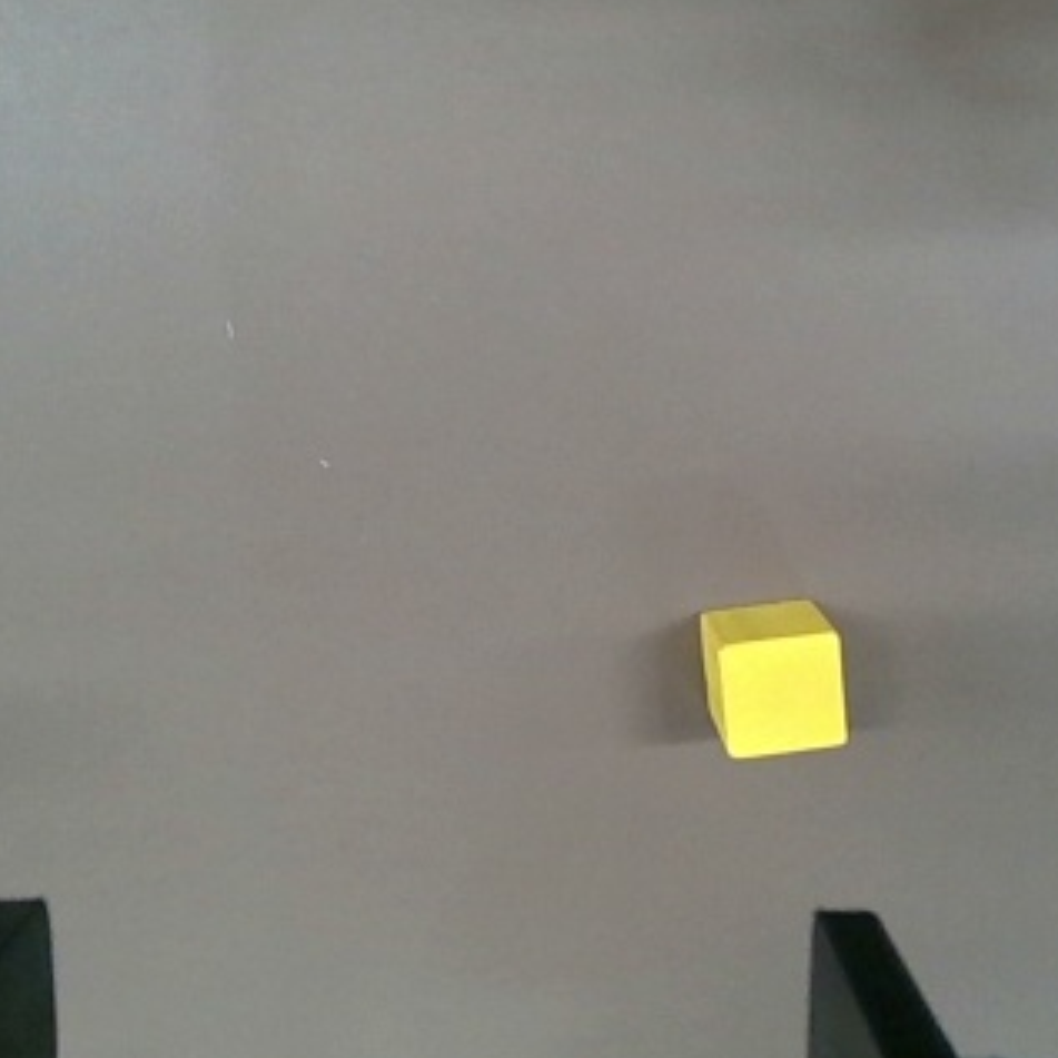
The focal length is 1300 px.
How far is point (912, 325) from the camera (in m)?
0.54
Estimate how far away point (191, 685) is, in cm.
56.9
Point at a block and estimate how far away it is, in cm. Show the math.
Pixel: (779, 679)
Opposite edges: (766, 606), (784, 751)
Size in the image = sqrt((784 - 766)^2 + (751 - 606)^2) = 146 px
Real size: about 6.1 cm
Distance = focal length * real size / size in the image = 1300 * 6.1 / 146 = 54.3 cm
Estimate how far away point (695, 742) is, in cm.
57.9
